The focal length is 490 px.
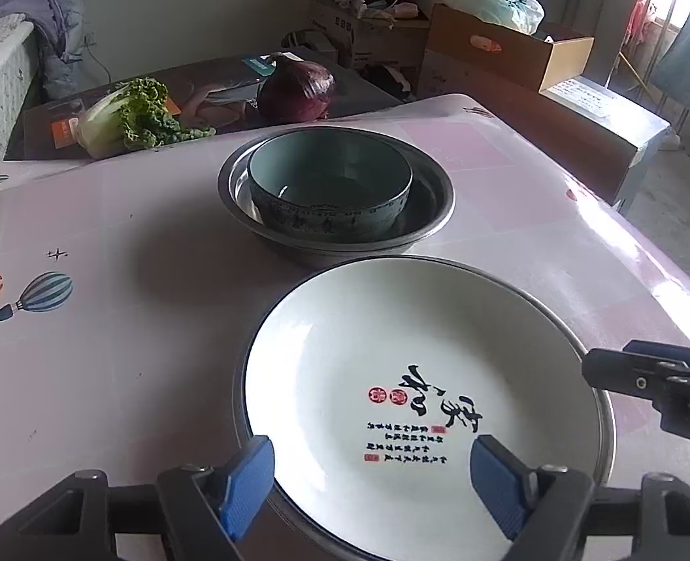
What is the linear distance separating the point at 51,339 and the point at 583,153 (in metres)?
0.993

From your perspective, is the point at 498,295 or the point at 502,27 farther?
the point at 502,27

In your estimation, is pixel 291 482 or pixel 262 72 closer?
pixel 291 482

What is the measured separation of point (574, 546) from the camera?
0.064 meters

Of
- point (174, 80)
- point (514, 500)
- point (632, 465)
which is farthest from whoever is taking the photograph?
point (174, 80)

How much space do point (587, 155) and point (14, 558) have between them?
107.3 cm

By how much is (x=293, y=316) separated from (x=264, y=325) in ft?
0.062

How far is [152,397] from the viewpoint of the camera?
0.830 ft

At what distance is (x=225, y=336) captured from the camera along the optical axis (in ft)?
0.949

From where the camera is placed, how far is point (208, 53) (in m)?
1.654

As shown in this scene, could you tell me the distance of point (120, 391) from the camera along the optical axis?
254 mm

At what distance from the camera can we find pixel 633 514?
0.072 m

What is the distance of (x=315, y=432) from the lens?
9.19 inches

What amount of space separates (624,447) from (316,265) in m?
0.232

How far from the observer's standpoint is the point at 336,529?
179mm

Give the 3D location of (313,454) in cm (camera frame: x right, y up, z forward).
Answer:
(-1.5, -8.2, 22.2)

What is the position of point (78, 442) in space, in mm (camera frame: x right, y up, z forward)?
(-147, -84, 226)

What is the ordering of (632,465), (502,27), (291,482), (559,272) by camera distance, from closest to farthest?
(291,482) < (632,465) < (559,272) < (502,27)

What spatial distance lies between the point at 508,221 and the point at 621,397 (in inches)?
7.36

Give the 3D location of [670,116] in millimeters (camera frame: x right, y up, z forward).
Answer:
(1664, 906, 2026)

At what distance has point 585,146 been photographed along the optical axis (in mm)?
907

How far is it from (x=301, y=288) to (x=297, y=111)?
0.374 m
